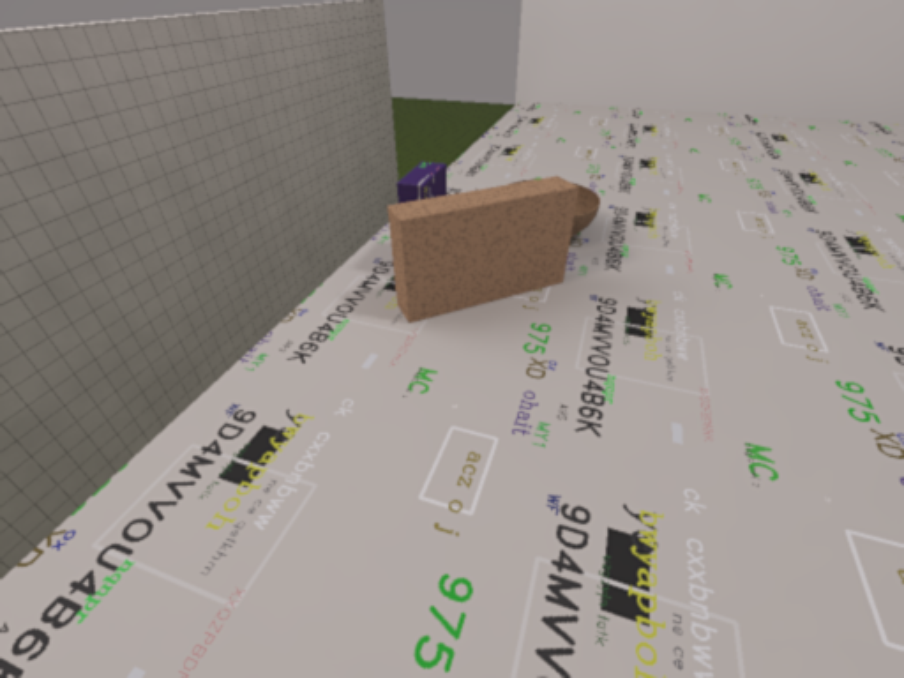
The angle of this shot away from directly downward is 52°.
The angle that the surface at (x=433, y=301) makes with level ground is 90°.
